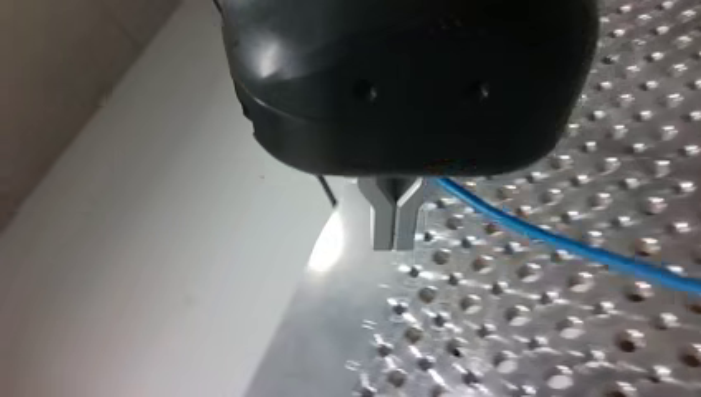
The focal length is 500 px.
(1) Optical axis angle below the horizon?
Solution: roughly 45 deg
